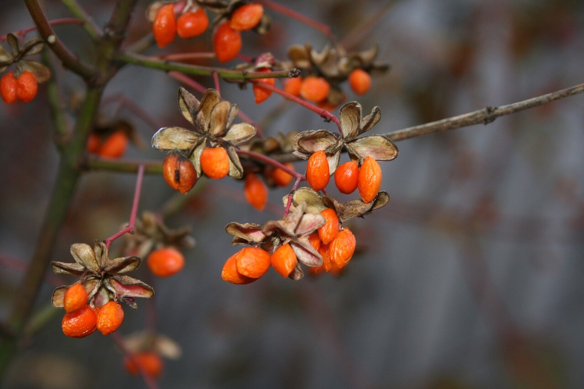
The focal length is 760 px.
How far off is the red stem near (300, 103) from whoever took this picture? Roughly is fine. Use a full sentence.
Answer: Seen from the camera, the red stem near (300, 103) lies at a depth of 0.12 metres.
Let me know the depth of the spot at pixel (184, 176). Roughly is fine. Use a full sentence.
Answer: Measured from the camera, the spot at pixel (184, 176) is 0.12 metres away.
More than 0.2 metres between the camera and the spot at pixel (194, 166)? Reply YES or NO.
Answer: NO
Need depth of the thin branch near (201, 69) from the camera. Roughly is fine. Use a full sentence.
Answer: The z-distance from the camera to the thin branch near (201, 69) is 0.12 metres.
